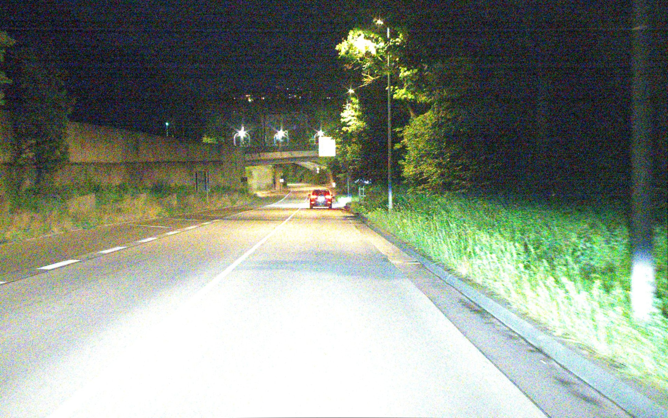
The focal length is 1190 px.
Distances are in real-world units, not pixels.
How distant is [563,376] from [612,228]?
25.8 feet

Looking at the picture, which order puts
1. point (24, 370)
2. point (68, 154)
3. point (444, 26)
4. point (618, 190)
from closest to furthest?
point (24, 370), point (618, 190), point (444, 26), point (68, 154)

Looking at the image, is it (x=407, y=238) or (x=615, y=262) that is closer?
(x=615, y=262)

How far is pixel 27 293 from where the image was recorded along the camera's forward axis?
1727 centimetres

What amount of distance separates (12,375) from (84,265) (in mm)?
13986

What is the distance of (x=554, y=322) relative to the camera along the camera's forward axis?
38.5 ft

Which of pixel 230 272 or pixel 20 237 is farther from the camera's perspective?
pixel 20 237

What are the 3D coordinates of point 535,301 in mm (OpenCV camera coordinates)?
(2221, 1048, 13014)

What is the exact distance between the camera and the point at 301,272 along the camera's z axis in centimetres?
2200

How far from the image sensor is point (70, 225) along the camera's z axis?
4037cm

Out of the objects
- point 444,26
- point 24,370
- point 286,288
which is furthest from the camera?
point 444,26

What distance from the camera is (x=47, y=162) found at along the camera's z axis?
45928 mm

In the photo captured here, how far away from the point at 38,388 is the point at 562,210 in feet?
51.3

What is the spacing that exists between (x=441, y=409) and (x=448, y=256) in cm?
1408

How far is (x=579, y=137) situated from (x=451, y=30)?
638 centimetres

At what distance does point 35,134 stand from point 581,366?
38.3 m

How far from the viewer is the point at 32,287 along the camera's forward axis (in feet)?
59.8

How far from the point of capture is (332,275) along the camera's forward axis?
21.2 meters

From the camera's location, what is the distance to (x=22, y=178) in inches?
1762

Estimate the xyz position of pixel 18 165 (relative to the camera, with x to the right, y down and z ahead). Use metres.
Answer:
(-11.67, -1.45, 44.48)

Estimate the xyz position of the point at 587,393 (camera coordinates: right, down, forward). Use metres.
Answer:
(1.92, 1.41, 8.97)

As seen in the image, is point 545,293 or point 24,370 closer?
point 24,370

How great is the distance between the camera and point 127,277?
20420 mm
